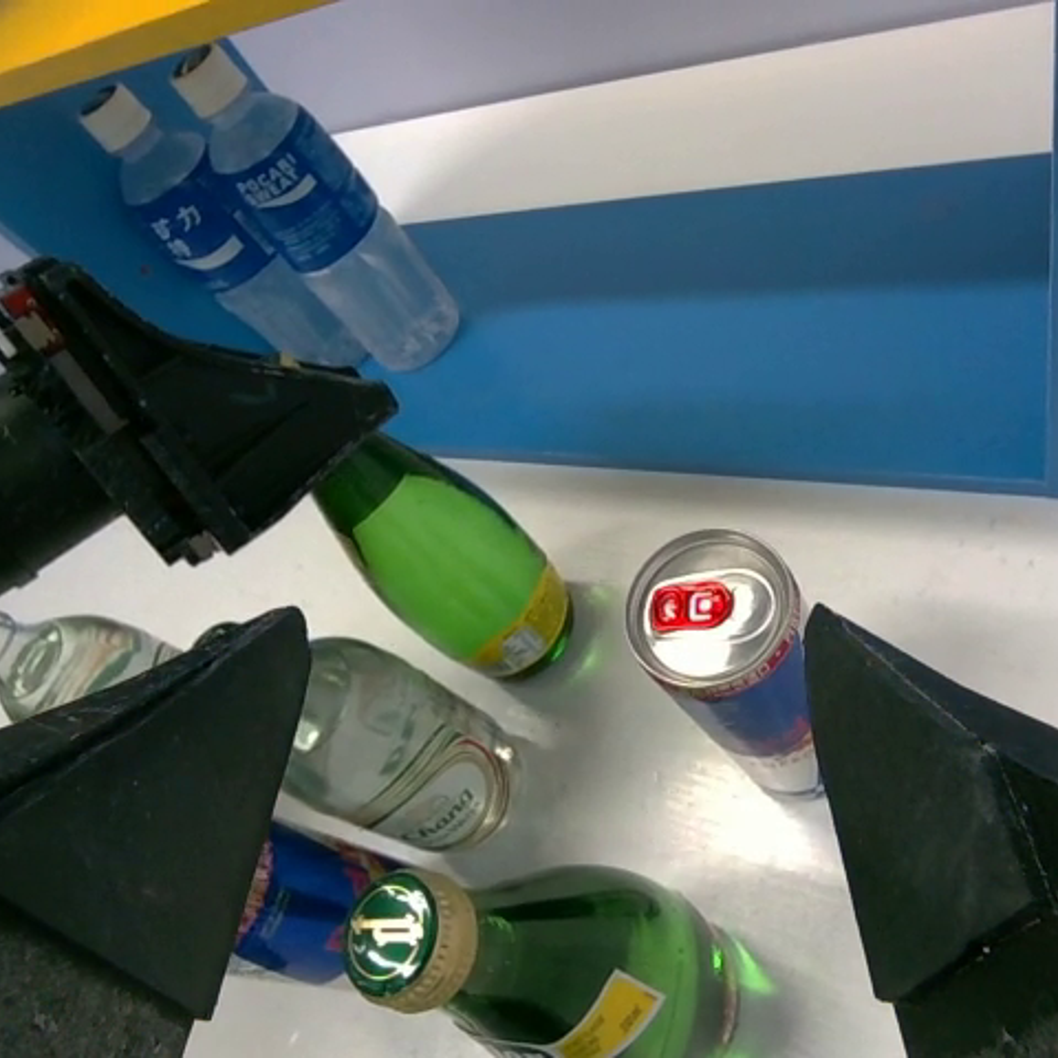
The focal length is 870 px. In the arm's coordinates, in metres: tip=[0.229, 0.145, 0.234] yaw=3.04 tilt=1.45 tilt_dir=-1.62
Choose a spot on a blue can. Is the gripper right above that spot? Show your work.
Blue can: pixel (307, 882)
Going straight down, the gripper lands at: (830, 872)
Gap right in the picture ≈ -0.156 m
Gap up in the picture ≈ -0.011 m
Picture right, in the arm's axes = (cos(yaw), sin(yaw)) = (cos(3.04), sin(3.04)) = (-0.995, 0.101)
Picture up, in the arm's axes = (-sin(yaw), cos(yaw)) = (-0.101, -0.995)
Move = gap right × picture right + gap up × picture up = -0.156 × (-0.995, 0.101) + (-0.011) × (-0.101, -0.995) = (0.156, -0.005) m
Target = tip + move = (0.229, 0.145) + (0.156, -0.005) = (0.385, 0.140) m
Distance to move = √(0.156² + (-0.005)²) = 0.156 m
Lined up (within 0.02 m)? 0.156 ≥ 0.02, so no
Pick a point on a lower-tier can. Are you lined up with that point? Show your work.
Lower-tier can: pixel (719, 611)
Going straight down, the gripper lands at: (830, 872)
Gap right in the picture ≈ 0.002 m
Gap up in the picture ≈ 0.049 m
Picture right, in the arm's axes = (cos(yaw), sin(yaw)) = (cos(3.04), sin(3.04)) = (-0.995, 0.101)
Picture up, in the arm's axes = (-sin(yaw), cos(yaw)) = (-0.101, -0.995)
Move = gap right × picture right + gap up × picture up = 0.002 × (-0.995, 0.101) + 0.049 × (-0.101, -0.995) = (-0.007, -0.049) m
Target = tip + move = (0.229, 0.145) + (-0.007, -0.049) = (0.222, 0.096) m
Distance to move = √((-0.007)² + (-0.049)²) = 0.049 m
Lined up (within 0.02 m)? 0.049 ≥ 0.02, so no
